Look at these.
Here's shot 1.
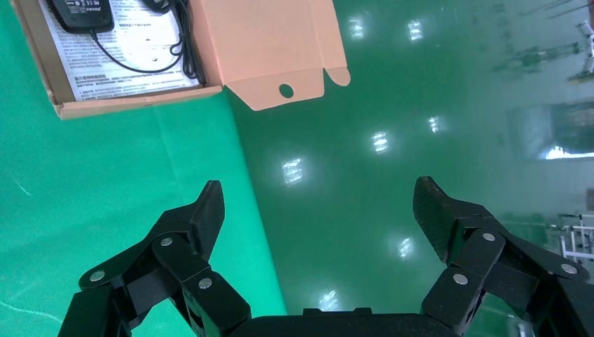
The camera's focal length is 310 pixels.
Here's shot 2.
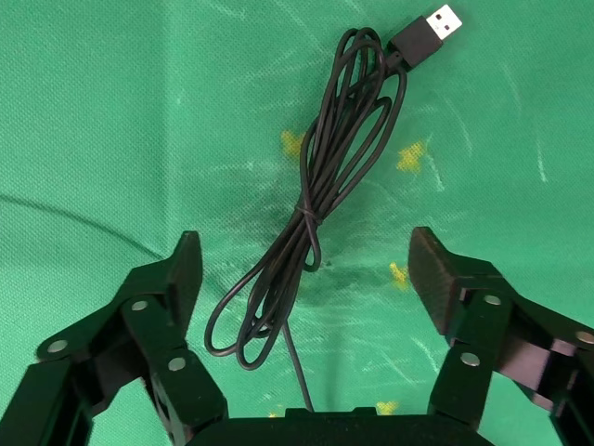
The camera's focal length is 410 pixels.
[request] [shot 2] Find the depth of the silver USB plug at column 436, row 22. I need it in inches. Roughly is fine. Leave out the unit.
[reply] 6
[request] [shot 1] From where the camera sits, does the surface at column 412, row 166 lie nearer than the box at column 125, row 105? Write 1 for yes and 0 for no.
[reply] 0
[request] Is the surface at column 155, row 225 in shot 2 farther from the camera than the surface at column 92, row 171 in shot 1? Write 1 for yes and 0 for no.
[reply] 0
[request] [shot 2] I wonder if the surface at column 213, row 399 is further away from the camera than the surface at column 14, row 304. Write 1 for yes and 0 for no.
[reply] 0
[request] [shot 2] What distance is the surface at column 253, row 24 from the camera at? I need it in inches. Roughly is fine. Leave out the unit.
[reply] 6
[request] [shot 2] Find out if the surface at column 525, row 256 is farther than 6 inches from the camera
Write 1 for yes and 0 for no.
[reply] 1
